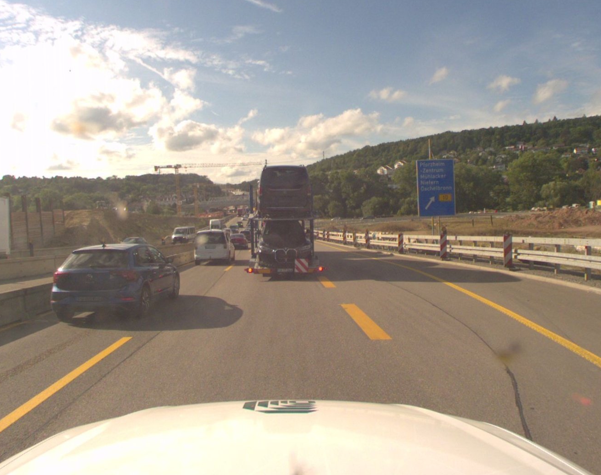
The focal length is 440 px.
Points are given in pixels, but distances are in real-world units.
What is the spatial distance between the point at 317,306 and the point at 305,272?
5.00 meters

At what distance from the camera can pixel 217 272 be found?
60.6 feet

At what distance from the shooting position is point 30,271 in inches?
721

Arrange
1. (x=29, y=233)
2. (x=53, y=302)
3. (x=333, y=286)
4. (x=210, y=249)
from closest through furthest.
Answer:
(x=53, y=302) < (x=333, y=286) < (x=210, y=249) < (x=29, y=233)

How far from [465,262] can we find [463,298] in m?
9.57

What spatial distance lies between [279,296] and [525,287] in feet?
20.3

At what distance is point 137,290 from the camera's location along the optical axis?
789 centimetres

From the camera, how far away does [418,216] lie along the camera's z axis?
23.7 m

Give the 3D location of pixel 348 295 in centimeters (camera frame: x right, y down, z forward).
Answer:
(112, 137, 1073)

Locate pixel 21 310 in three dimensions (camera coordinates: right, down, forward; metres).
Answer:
(-5.48, 1.41, 8.38)

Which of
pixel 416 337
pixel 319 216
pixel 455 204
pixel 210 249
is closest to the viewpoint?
pixel 416 337

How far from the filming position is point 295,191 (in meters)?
14.8

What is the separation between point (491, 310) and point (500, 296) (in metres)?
1.97

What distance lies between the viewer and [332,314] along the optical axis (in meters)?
8.46

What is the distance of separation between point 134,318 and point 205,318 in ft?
4.21

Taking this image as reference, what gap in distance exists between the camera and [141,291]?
26.7 feet

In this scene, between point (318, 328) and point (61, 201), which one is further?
point (61, 201)

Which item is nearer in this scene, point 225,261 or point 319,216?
point 319,216

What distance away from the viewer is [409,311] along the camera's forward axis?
8488 mm

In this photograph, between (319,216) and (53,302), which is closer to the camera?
(53,302)

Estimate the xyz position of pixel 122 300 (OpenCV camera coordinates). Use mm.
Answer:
(-3162, 1101, 7658)

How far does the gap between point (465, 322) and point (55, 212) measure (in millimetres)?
54892

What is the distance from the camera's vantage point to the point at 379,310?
8551mm
